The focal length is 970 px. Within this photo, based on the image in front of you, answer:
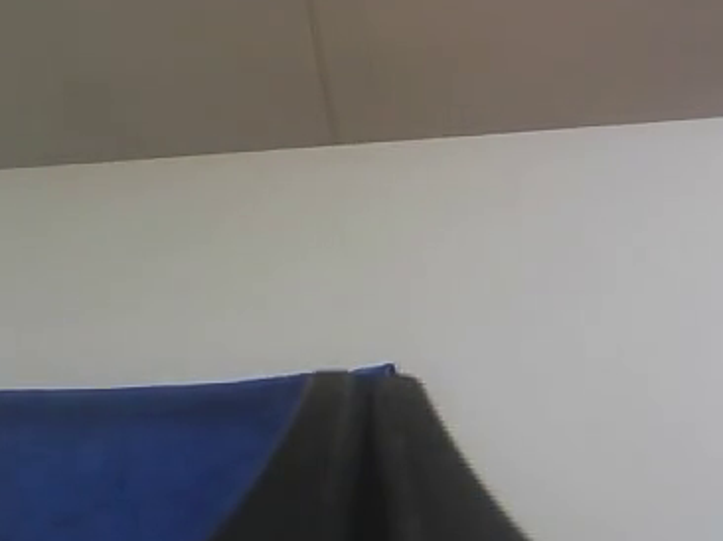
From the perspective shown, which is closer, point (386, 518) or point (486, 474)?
point (386, 518)

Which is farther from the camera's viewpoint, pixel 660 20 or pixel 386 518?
pixel 660 20

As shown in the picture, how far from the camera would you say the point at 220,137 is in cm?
90.5

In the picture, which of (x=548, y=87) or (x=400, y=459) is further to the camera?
(x=548, y=87)

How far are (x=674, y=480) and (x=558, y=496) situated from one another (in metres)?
0.051

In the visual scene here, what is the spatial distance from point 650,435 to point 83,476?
278 millimetres

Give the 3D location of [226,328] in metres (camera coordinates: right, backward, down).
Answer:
(-0.082, -0.598, 0.035)

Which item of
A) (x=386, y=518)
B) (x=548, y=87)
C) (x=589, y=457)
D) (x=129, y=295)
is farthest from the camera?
(x=548, y=87)

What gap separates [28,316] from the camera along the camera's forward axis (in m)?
0.651

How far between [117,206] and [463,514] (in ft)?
2.323

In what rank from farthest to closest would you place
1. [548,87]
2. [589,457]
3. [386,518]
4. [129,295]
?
[548,87]
[129,295]
[589,457]
[386,518]

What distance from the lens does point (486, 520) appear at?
0.086 meters

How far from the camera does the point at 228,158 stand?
0.797 metres

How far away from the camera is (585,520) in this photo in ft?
1.415

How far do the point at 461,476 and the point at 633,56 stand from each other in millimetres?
777

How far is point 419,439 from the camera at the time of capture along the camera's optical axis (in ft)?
0.327

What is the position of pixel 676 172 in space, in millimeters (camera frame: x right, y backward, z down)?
(212, -654, -66)

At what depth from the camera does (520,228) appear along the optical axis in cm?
63.2

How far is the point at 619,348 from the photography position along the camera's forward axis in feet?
1.699

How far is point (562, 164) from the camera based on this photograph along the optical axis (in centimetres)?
69.0

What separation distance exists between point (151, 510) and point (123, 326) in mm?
173

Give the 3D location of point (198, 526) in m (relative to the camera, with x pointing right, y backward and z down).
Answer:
(-0.075, -0.459, 0.116)

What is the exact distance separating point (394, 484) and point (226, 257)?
58.5 cm
